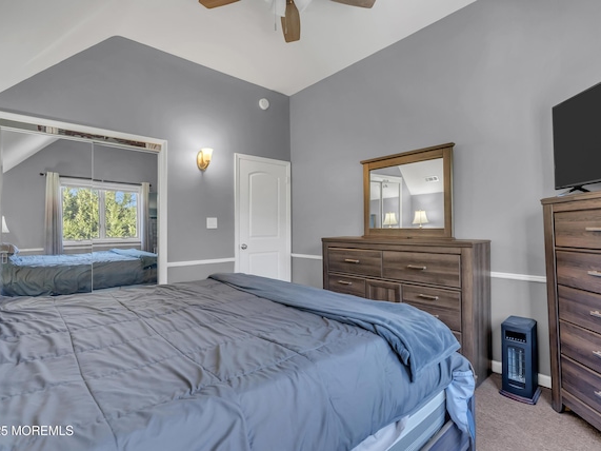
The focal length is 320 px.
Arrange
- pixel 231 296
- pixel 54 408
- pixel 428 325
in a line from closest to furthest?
pixel 54 408 < pixel 428 325 < pixel 231 296

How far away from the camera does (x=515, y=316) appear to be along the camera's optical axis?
2.40 metres

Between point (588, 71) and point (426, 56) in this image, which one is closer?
point (588, 71)

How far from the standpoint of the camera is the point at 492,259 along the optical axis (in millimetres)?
2533

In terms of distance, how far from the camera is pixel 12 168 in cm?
261

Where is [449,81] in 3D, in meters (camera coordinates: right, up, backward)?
(1.34, 1.29, -2.80)

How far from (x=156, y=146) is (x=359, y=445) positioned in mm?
3242

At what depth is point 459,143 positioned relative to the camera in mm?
2740

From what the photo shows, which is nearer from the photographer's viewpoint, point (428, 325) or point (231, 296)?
point (428, 325)

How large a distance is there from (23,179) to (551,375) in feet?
13.8

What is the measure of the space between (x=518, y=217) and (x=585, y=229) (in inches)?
28.0

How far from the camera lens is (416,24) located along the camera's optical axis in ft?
9.66

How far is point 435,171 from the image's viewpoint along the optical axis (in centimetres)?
281

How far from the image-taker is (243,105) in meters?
3.95

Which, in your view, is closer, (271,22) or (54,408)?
(54,408)

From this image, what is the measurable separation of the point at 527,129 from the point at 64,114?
3838 mm

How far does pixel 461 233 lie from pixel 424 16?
1.98 m

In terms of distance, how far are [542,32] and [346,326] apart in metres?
2.62

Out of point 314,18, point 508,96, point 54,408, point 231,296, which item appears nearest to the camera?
point 54,408

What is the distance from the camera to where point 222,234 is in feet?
12.3

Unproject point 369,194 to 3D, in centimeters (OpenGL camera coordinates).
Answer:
(74, 33, -334)

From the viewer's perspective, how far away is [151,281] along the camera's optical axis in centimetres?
329

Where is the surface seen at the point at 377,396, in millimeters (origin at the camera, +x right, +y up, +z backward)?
(262, -582, -1068)
